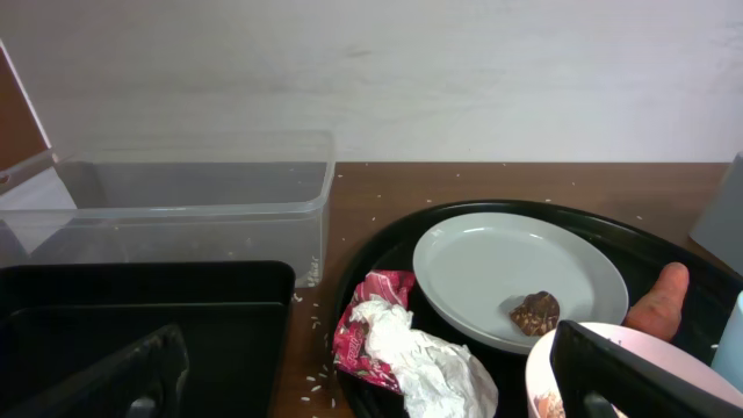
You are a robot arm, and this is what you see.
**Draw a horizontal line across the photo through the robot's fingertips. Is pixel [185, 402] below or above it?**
below

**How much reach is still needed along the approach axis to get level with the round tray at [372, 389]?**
10.6 cm

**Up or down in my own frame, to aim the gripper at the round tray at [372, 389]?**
down

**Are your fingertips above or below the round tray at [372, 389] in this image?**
above

